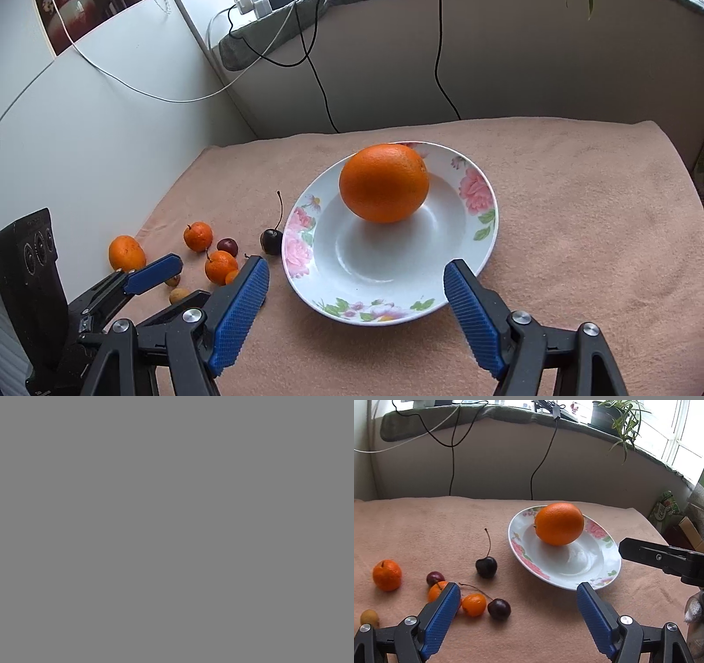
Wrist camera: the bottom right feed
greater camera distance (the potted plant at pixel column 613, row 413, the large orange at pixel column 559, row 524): The potted plant.
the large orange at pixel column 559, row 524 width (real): 7.9cm.
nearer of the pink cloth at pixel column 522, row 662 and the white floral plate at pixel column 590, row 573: The pink cloth.
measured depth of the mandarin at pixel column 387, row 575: 16.0cm.
